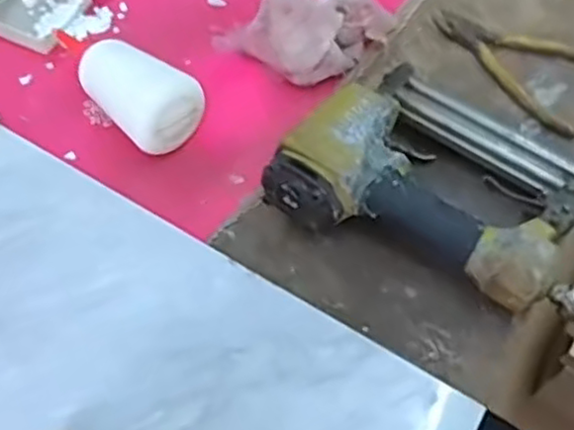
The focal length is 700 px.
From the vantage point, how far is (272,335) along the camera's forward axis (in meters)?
0.461

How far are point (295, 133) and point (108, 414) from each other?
0.714 ft

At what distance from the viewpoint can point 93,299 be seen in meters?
0.463

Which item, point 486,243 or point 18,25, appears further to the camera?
point 18,25

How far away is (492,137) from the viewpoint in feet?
1.735

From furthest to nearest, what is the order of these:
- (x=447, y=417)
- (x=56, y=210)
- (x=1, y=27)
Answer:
(x=1, y=27), (x=56, y=210), (x=447, y=417)

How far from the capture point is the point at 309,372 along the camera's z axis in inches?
17.75

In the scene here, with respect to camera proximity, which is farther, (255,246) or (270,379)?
(255,246)

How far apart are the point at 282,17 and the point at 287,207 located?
0.176 m

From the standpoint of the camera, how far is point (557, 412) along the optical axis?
28.36 inches

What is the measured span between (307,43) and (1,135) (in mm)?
250

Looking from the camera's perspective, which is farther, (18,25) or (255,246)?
(18,25)

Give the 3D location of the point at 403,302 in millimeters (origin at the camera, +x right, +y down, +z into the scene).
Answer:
(79, 60, 489)

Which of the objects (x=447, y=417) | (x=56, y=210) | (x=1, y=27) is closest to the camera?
(x=447, y=417)

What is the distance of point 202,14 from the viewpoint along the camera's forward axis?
0.629m

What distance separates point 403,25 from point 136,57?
0.784ft

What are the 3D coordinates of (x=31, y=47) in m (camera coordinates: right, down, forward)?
(-0.221, -0.145, 0.595)

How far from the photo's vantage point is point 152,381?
442 mm

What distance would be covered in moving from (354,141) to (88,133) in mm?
219

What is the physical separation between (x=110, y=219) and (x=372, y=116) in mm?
200

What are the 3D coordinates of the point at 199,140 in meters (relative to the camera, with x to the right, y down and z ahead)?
(-0.070, -0.059, 0.558)

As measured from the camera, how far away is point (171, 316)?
46.3 centimetres

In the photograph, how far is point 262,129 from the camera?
22.11 inches
